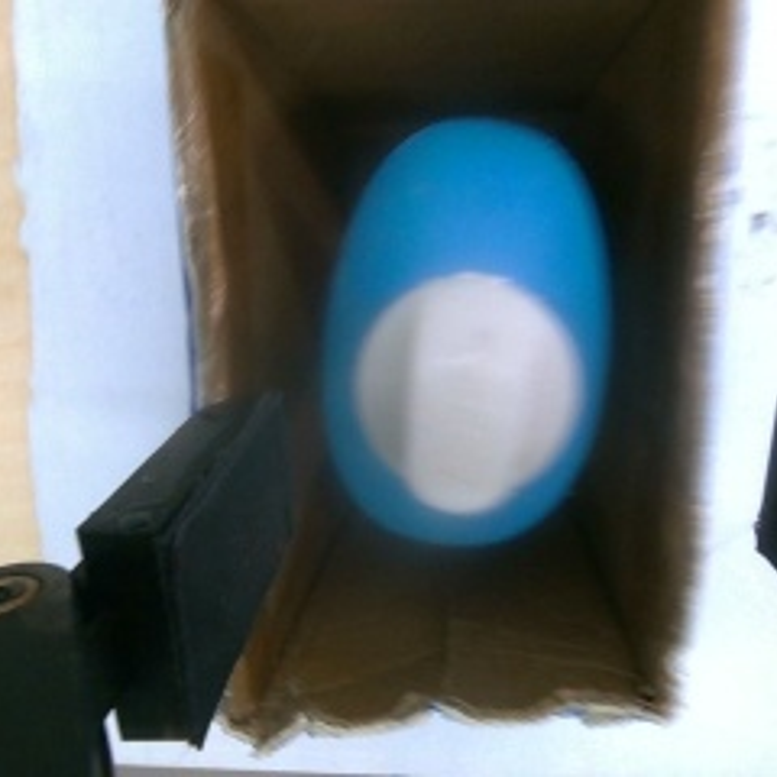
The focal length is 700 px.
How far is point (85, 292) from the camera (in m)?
0.286
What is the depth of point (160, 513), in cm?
6.8
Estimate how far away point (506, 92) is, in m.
0.228
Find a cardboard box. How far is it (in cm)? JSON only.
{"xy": [522, 629], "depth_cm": 17.0}
